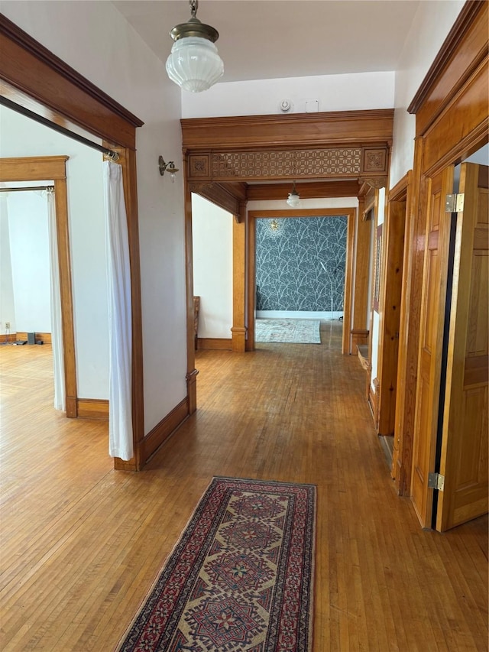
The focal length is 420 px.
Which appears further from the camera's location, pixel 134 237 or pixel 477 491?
pixel 134 237

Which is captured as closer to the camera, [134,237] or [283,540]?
[283,540]

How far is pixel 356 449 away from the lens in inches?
140

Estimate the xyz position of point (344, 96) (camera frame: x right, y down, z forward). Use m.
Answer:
(0.89, -2.03, 3.71)

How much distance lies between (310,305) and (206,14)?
9409mm

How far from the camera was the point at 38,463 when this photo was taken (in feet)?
10.8

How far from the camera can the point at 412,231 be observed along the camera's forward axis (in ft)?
8.82

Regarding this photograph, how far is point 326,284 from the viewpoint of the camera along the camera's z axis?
1159cm

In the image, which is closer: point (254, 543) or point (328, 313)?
point (254, 543)

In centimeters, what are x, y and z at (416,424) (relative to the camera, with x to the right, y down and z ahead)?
(111, 63, 270)

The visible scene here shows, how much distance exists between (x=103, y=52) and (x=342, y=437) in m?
3.45

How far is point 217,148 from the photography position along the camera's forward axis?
395 centimetres

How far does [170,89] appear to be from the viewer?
3.68 metres

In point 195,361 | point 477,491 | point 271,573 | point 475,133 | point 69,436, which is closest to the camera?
point 475,133

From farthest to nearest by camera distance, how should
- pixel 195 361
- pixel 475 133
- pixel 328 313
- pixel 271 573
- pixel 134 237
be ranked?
pixel 328 313 → pixel 195 361 → pixel 134 237 → pixel 271 573 → pixel 475 133

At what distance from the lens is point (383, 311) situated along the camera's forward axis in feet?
12.3

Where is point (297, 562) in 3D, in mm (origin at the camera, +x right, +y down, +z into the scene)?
(277, 1229, 2188)

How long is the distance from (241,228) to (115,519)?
5.60m

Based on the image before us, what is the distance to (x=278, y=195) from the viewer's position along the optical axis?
7.18m

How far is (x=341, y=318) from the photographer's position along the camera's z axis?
11.6 metres

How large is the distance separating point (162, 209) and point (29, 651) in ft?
9.83

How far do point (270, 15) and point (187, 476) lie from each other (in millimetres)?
3259

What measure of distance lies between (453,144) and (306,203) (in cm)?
545
